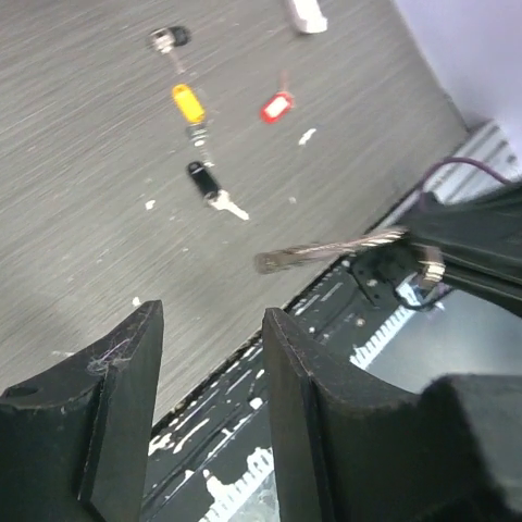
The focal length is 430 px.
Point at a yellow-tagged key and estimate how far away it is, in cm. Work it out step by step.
Position in the image: (187, 102)
Edges: (176, 85), (199, 122)
Apparent size = √((199 - 176)² + (122 - 85)²) = 44 px
Physical size ≈ 5.0 cm
Distance = focal length · physical size / apparent size = 430 · 5.0 / 44 = 48.9 cm
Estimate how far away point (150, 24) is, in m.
0.491
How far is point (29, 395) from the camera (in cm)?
6.8
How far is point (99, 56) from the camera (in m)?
0.464
